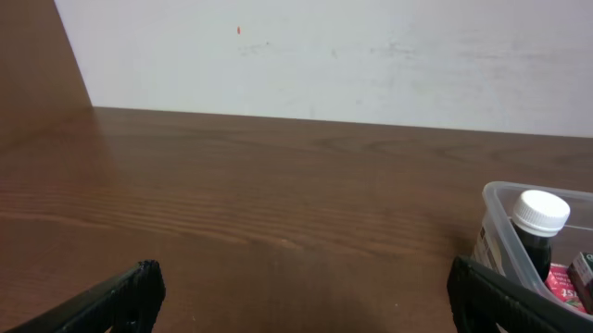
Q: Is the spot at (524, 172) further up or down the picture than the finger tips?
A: up
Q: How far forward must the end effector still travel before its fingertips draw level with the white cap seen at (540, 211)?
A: 10.9 cm
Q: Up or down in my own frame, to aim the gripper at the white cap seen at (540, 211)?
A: down
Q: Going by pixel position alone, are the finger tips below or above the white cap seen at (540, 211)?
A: below
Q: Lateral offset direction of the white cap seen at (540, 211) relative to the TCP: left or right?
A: right
